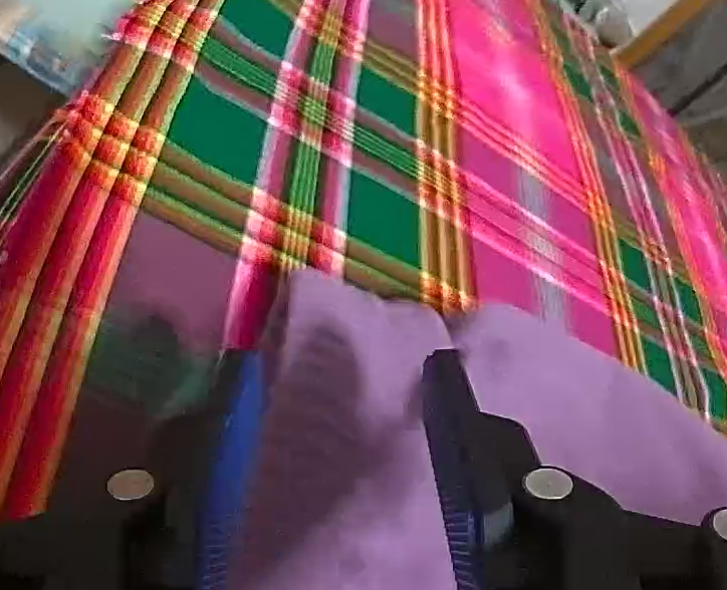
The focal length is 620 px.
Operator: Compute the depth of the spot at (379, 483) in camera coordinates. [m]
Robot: 0.159
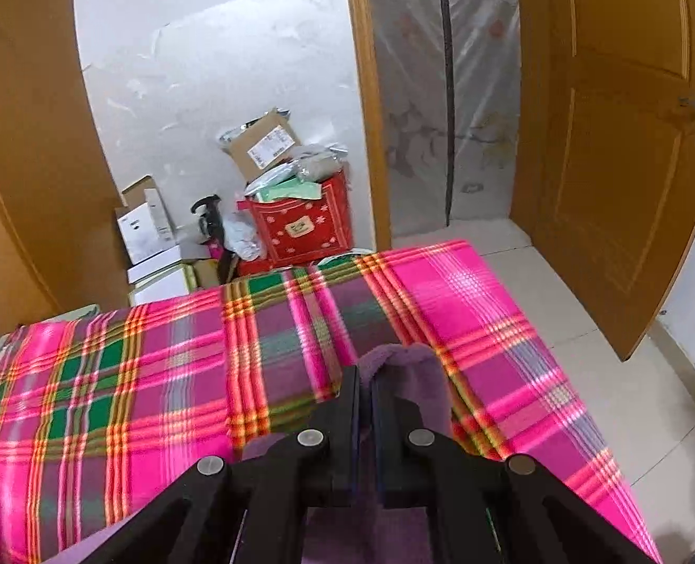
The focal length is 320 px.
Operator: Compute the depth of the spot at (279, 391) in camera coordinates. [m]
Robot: 0.231
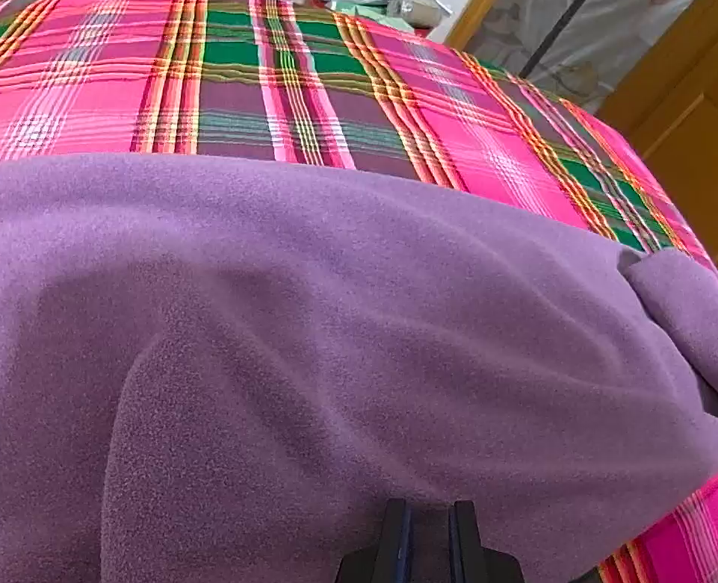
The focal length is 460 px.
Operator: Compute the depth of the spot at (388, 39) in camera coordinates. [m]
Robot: 0.386
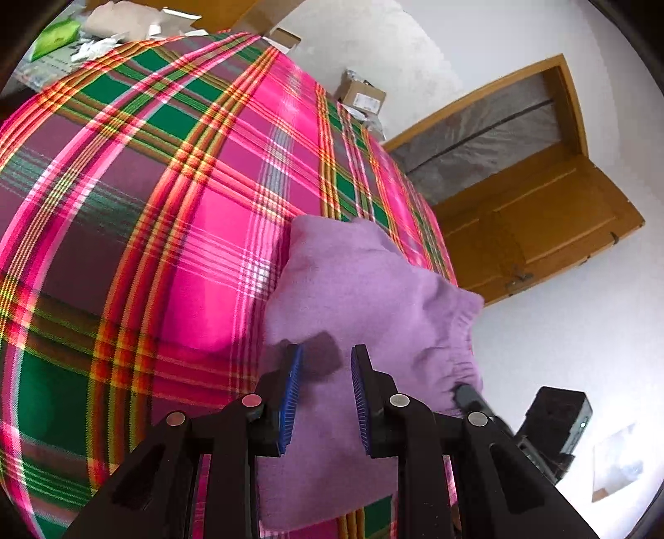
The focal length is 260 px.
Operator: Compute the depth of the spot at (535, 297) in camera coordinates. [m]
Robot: 1.173
